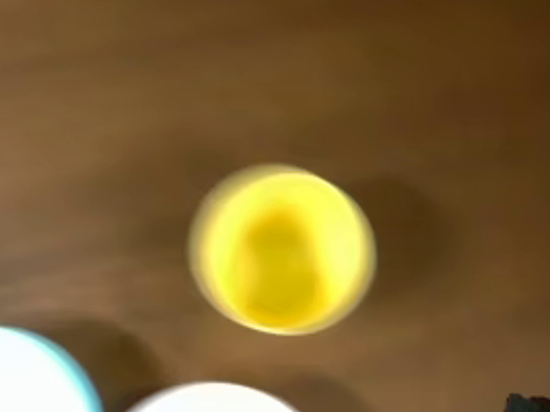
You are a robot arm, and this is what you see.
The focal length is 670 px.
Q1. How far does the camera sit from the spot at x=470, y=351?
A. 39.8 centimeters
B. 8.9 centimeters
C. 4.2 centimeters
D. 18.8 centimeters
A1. A. 39.8 centimeters

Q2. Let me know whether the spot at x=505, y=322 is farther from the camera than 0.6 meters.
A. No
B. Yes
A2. A. No

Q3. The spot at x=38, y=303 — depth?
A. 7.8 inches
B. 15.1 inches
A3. B. 15.1 inches

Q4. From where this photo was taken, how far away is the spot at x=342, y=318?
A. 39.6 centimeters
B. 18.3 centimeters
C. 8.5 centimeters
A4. A. 39.6 centimeters

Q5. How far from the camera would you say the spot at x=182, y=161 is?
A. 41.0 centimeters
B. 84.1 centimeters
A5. A. 41.0 centimeters

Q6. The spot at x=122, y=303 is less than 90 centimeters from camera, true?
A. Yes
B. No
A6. A. Yes

